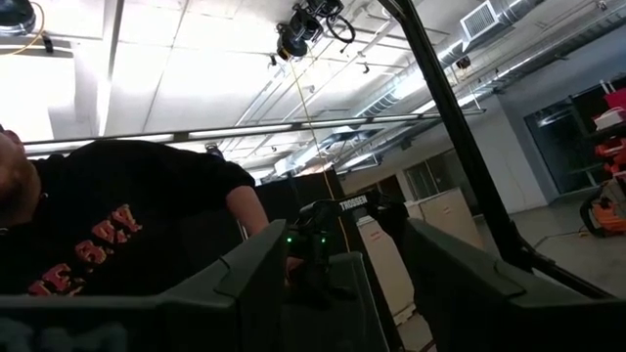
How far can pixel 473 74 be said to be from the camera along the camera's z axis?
473.5cm

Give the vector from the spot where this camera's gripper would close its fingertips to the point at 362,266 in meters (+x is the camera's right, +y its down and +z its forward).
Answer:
(0.197, 0.364, 1.257)

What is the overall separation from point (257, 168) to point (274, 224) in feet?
17.270

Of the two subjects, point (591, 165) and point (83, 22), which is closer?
point (83, 22)

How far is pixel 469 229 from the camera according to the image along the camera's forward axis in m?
4.285

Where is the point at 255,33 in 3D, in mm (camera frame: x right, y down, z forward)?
(-524, -1293, 2839)

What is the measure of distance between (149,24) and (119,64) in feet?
1.609

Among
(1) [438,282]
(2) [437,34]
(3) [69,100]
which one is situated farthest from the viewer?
(2) [437,34]

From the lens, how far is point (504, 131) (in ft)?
16.974

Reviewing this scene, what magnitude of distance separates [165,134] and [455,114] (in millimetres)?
2294

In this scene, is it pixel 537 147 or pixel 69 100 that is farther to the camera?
pixel 537 147

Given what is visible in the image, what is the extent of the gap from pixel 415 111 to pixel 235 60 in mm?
3133

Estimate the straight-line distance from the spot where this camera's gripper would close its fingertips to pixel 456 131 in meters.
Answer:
0.660

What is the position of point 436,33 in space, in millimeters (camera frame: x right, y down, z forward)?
(1437, -1688, 3699)

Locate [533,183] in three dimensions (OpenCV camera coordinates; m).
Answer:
(3.417, 0.088, 4.904)

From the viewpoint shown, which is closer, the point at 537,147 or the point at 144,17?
the point at 144,17

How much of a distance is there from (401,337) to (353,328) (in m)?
2.026

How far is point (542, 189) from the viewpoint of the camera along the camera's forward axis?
15.911 feet

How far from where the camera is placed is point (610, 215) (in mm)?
3496

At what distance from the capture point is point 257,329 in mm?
72

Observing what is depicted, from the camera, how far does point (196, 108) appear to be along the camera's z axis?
3531 mm

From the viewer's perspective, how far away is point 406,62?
414.1 cm

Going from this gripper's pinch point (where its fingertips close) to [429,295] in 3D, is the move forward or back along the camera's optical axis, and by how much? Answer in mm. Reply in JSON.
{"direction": "back", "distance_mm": 22}

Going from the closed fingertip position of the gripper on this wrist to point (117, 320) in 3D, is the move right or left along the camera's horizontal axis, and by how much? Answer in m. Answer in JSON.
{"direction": "left", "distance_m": 0.033}

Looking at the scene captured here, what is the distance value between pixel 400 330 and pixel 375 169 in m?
2.631

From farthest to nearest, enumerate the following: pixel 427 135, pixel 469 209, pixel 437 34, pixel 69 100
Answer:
pixel 427 135 > pixel 469 209 > pixel 437 34 > pixel 69 100

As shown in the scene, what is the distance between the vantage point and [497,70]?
4658 millimetres
